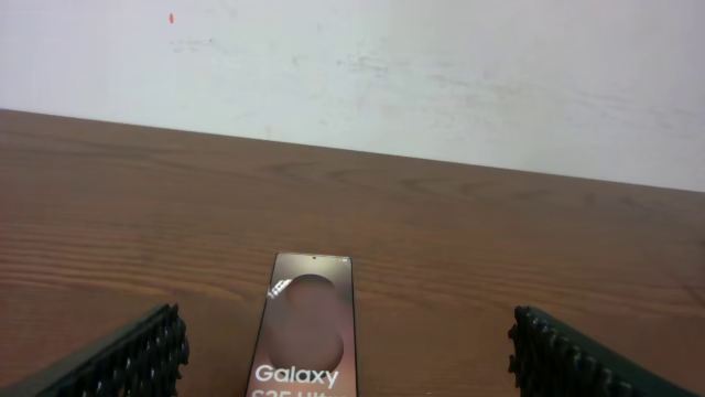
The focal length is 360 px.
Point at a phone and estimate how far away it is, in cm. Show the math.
Location: (304, 357)
Opposite edges: (260, 325), (354, 325)
Size in the image = 354 - 260 = 94 px
Real size: about 7.8 cm
Distance = focal length * real size / size in the image = 360 * 7.8 / 94 = 29.9 cm
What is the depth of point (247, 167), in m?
0.511
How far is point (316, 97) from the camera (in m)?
0.575
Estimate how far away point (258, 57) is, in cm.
53.5
